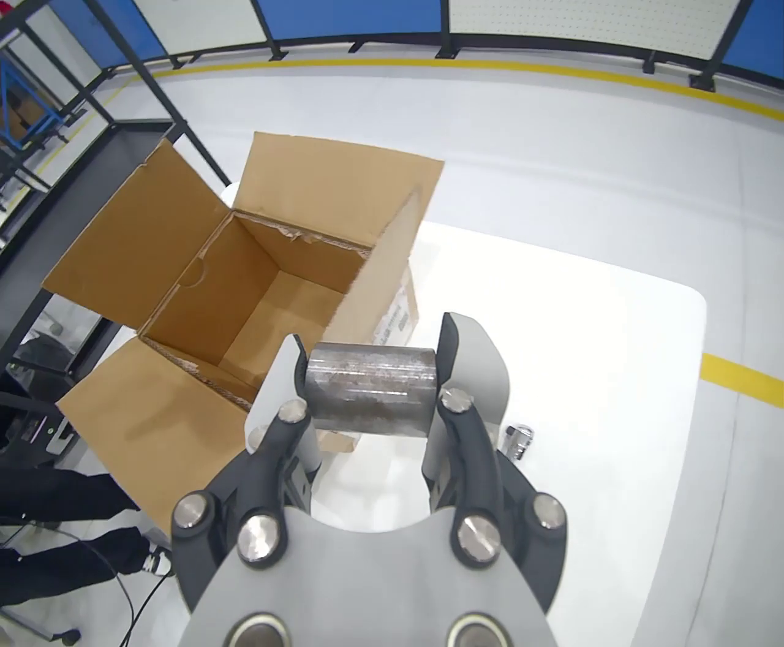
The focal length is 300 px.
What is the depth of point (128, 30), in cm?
228.7
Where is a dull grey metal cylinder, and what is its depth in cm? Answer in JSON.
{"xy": [370, 393], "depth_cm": 10.7}
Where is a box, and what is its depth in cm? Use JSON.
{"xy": [182, 257], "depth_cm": 41.4}
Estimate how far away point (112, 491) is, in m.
0.85
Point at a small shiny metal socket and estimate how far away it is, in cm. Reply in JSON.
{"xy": [519, 441], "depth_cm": 36.8}
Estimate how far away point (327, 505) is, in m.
0.41
